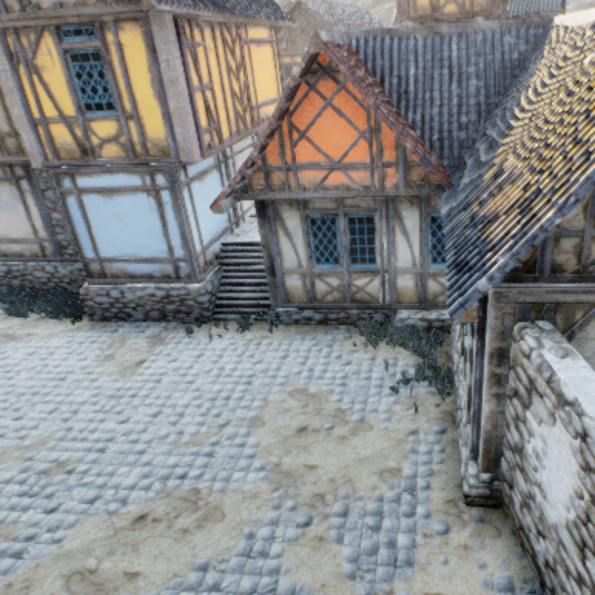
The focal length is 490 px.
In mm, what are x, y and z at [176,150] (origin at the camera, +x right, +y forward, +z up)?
(-2612, 11546, 3308)

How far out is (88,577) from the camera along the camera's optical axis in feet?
23.5

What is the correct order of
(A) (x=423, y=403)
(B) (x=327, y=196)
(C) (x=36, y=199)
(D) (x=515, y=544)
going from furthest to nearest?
(C) (x=36, y=199) > (B) (x=327, y=196) > (A) (x=423, y=403) > (D) (x=515, y=544)

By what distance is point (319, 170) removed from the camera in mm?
10149

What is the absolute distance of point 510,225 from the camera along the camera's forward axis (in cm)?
522

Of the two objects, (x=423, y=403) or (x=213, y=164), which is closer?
(x=423, y=403)

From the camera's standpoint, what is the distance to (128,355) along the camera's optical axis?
40.2 ft

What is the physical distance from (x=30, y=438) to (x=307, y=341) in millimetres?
5631

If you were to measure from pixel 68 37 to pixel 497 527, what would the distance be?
1225 cm

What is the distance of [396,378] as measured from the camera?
32.7 feet

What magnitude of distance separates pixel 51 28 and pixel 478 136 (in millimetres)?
9079

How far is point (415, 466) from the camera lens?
25.7ft

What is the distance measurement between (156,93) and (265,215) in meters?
3.40

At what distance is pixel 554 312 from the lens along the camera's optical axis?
18.4 feet

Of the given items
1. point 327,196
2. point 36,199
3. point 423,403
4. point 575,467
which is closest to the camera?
point 575,467

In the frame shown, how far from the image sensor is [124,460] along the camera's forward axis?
909cm

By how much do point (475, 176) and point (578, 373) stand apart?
14.0 feet

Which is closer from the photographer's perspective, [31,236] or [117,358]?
[117,358]

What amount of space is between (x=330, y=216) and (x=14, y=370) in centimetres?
797

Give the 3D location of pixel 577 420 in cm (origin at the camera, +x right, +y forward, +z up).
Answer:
(268, 438, -117)

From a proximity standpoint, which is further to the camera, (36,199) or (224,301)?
(36,199)

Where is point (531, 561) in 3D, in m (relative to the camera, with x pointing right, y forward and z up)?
(3.01, 5.99, -3.40)

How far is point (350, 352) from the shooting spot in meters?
11.1
